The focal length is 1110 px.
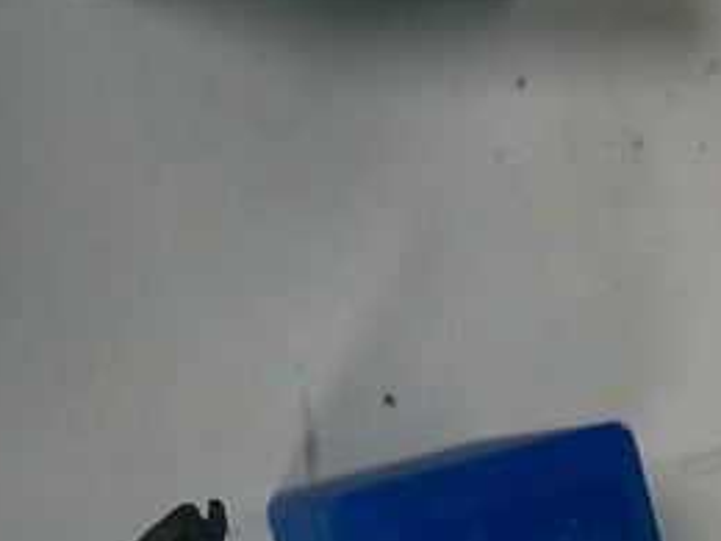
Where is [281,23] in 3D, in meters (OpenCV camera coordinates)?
(-0.016, -0.051, 0.232)

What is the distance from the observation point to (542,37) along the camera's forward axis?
24.4 cm

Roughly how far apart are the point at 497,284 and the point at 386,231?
0.026 m

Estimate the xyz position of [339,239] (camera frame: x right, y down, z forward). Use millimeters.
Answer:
(-4, -6, 225)

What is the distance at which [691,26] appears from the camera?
0.253m

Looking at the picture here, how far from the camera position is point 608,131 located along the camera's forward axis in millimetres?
243

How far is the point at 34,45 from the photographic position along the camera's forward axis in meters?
0.220

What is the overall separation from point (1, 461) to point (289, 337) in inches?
2.17

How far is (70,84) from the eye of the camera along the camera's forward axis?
220 millimetres

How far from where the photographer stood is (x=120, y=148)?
0.721ft

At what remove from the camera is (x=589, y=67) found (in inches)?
9.65

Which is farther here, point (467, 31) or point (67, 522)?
point (467, 31)

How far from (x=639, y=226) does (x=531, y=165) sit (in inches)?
1.11

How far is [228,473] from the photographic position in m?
0.213

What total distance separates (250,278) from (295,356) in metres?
0.017

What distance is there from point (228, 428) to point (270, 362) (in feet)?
0.048

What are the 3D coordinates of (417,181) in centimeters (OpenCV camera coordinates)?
(1.2, -1.8, 23.1)

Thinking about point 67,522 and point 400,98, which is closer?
point 67,522

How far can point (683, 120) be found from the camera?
24.8cm

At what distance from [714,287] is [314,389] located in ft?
0.305

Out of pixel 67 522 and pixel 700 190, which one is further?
pixel 700 190
